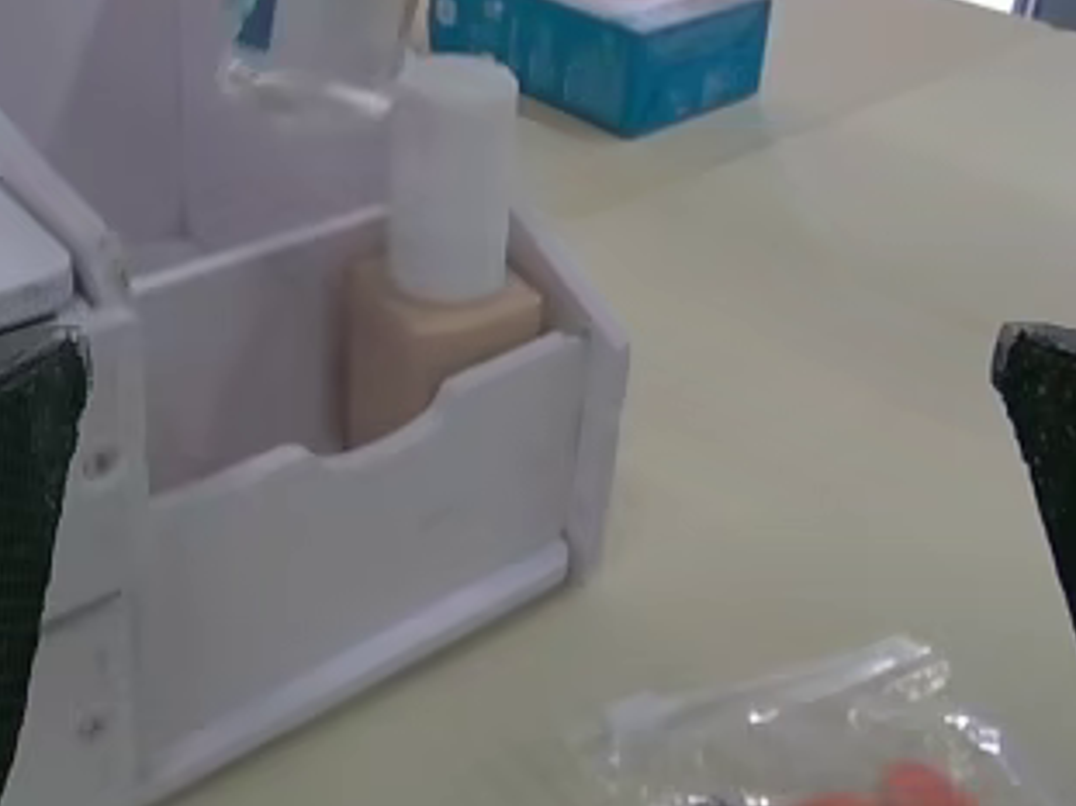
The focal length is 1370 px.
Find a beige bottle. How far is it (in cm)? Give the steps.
Pixel: (437, 302)
Opposite edges: (444, 57), (444, 378)
Apparent span = 378 - 57 = 321 px
Real span ≈ 6.5 cm
Distance = focal length * real span / apparent span = 1370 * 6.5 / 321 = 27.7 cm
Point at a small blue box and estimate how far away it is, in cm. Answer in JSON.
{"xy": [621, 39], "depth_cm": 52.7}
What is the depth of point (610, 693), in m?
0.28
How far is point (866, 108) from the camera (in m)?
0.58
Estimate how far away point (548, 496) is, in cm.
29.7
